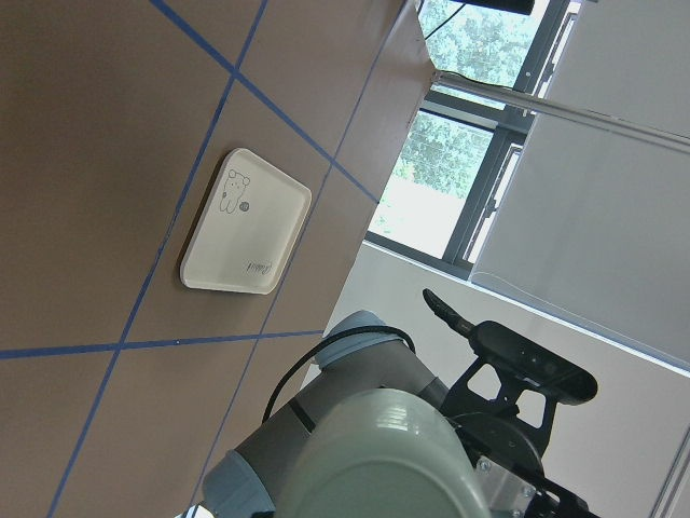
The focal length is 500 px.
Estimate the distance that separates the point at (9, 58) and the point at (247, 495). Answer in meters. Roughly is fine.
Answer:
0.41 m.
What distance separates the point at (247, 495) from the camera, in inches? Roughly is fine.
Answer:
16 in.
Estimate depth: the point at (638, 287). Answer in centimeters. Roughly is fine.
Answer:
214 cm.
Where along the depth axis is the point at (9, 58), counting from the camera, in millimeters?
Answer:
411 mm.
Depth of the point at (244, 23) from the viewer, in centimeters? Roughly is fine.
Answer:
64 cm.
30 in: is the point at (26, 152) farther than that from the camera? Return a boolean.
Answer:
False
